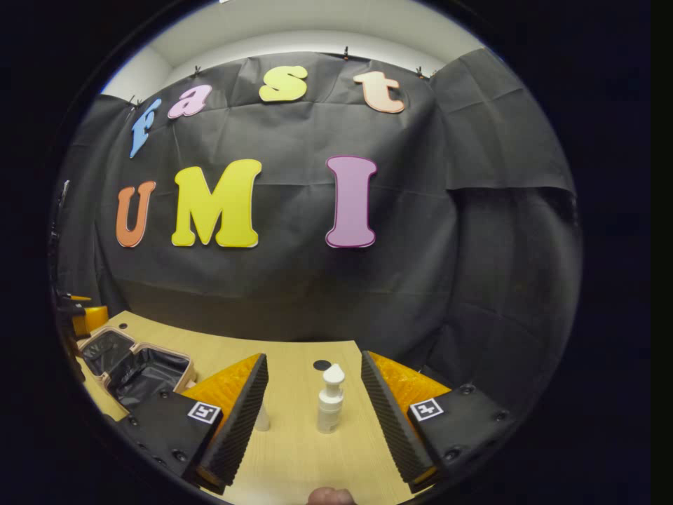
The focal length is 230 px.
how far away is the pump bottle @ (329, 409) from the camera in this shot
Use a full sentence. Seen from the camera, the pump bottle @ (329, 409) lies at a depth of 0.32 m.
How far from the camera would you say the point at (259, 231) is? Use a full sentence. The point at (259, 231) appears at a camera distance of 0.70 m.
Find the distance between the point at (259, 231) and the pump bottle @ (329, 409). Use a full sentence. The distance from the point at (259, 231) to the pump bottle @ (329, 409) is 0.60 m.
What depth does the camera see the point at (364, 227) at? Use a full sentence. The distance between the lens and the point at (364, 227) is 0.73 m.
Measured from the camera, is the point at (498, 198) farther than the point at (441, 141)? No
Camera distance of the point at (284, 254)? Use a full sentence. In camera coordinates, the point at (284, 254) has a depth of 0.71 m.
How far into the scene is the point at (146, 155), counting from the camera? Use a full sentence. The image puts the point at (146, 155) at a depth of 0.61 m.
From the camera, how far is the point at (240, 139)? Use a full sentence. Measured from the camera, the point at (240, 139) is 0.66 m away.
